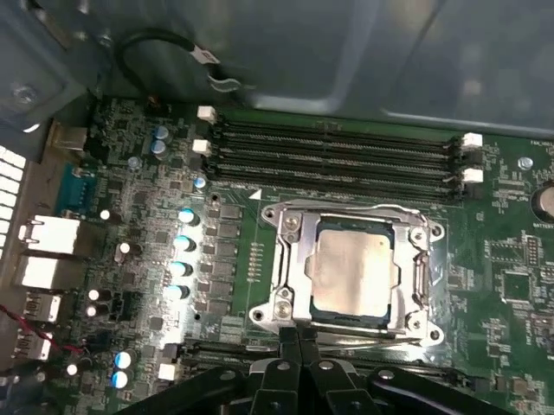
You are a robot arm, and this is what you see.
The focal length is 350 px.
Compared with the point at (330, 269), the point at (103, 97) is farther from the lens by 2.8 cm.
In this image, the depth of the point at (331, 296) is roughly 17.8 cm.
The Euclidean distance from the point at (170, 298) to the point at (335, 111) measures 14.2 cm.
